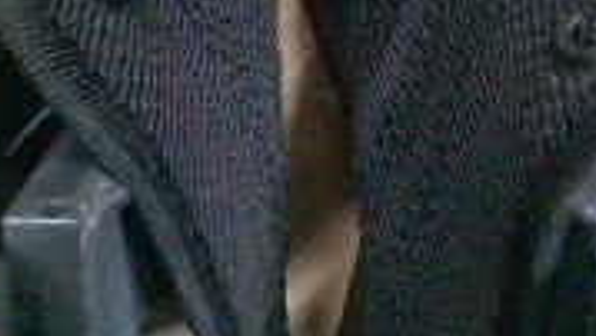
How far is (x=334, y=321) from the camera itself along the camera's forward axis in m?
0.174

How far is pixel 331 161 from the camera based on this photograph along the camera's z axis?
180mm

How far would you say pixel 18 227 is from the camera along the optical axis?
0.072 meters

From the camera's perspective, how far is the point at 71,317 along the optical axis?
75 mm

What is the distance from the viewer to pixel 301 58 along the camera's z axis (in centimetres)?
18.2
